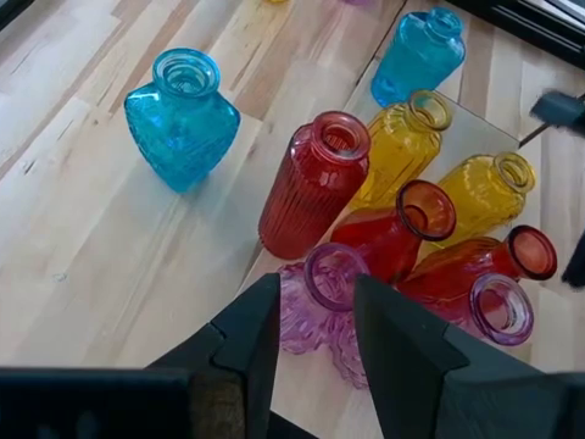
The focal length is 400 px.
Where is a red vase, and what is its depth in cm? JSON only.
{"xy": [323, 170], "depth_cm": 23.5}
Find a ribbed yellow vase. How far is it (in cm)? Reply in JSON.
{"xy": [488, 183], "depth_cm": 30.0}
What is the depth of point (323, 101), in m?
0.467
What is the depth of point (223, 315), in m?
0.079
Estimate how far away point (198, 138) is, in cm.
29.8
